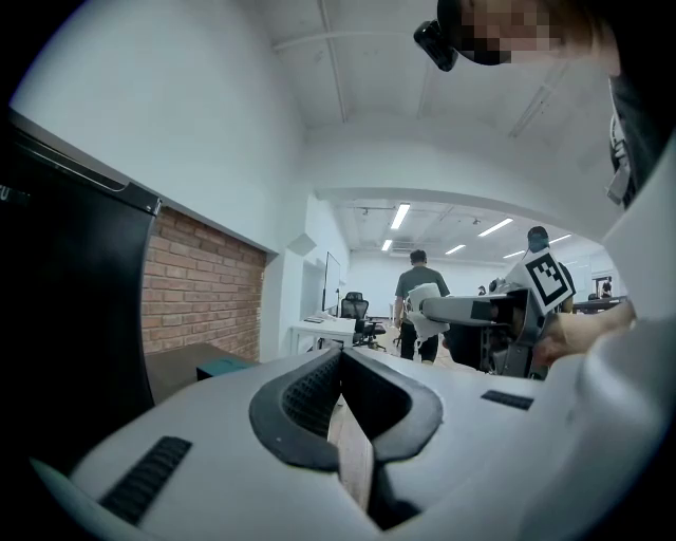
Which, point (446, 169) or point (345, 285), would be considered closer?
point (446, 169)

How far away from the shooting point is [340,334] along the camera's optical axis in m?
1.387

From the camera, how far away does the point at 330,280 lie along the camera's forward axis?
2596mm

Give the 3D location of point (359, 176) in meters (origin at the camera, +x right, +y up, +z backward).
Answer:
(0.209, 0.950, -1.501)

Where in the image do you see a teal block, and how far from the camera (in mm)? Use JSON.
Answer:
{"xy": [224, 367], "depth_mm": 445}

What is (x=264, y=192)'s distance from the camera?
1080mm

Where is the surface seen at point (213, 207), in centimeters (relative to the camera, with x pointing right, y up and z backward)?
(-64.4, 31.8, -66.8)

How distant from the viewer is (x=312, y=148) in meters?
1.631

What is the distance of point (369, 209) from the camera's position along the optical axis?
3638 mm

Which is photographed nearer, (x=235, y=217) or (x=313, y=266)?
(x=235, y=217)

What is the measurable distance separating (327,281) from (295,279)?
931 mm

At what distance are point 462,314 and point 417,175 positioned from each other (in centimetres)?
178.1

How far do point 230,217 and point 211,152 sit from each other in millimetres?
368

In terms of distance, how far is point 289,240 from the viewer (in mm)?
1364

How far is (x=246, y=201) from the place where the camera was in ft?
2.978

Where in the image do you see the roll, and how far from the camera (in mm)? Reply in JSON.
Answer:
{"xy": [424, 321], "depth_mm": 171}

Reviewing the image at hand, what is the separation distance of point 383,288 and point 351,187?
406.6 cm

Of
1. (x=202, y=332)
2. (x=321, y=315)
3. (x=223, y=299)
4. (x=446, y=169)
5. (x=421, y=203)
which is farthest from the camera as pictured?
(x=421, y=203)

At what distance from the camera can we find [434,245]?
490.2 centimetres
